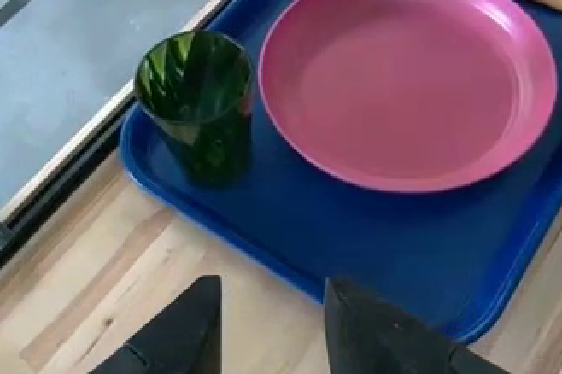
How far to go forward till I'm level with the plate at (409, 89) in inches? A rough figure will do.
17 in.
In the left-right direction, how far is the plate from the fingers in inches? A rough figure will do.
Just about 6 in right.
